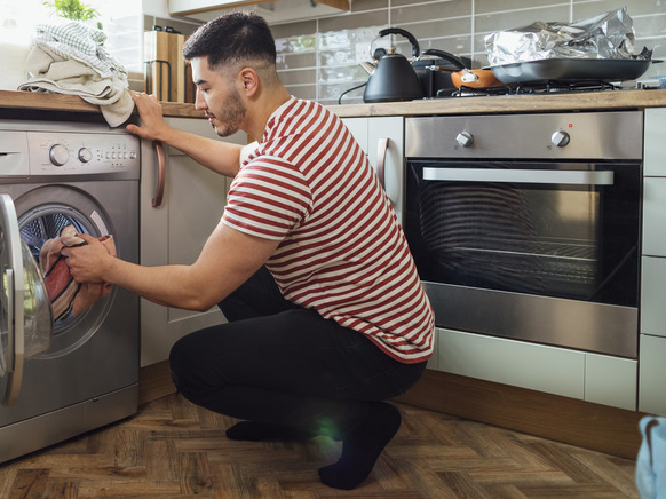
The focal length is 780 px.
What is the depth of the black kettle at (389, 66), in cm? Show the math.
Edge pixels: (393, 27), (393, 102)
Actual size ~ 22.8 cm
Size in pixels = 102 - 27 = 75 px
Distance = focal length * actual size / size in pixels = 780 * 22.8 / 75 = 237.1 cm
